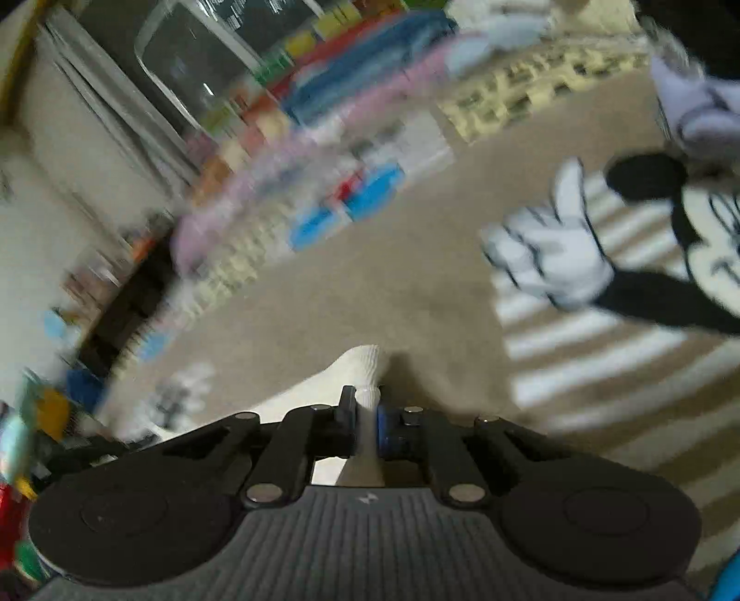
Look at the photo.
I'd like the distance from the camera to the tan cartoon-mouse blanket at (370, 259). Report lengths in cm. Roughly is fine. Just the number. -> 29
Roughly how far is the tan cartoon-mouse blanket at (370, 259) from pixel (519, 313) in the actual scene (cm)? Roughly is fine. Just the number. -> 16
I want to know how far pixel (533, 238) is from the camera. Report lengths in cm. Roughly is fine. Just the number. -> 19
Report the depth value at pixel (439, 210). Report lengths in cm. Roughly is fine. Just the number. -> 28
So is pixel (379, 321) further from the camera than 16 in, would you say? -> No
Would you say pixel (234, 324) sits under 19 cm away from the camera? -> No
